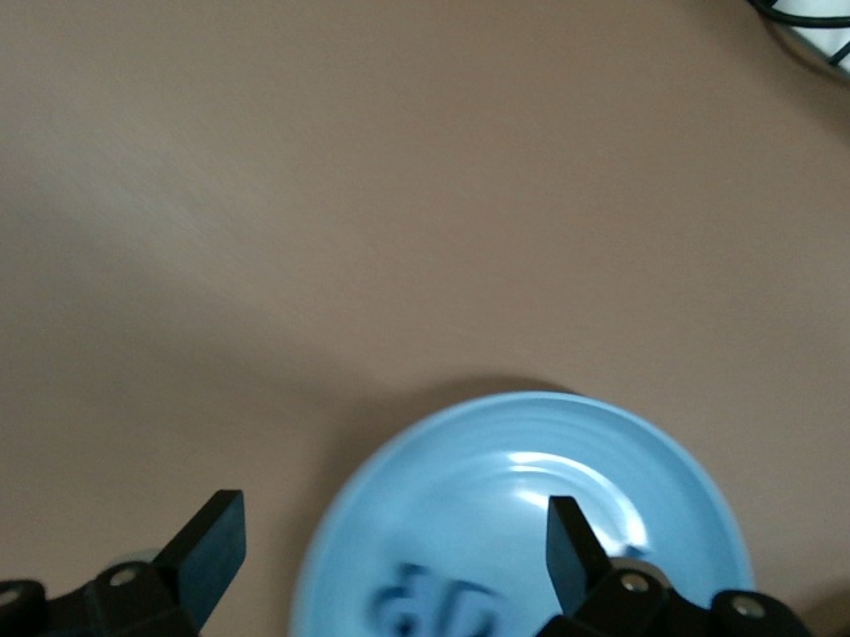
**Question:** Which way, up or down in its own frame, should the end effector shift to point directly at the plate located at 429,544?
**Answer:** Down.

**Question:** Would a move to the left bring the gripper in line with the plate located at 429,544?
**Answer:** No.

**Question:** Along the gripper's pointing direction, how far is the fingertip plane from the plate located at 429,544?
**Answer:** 2.6 inches.

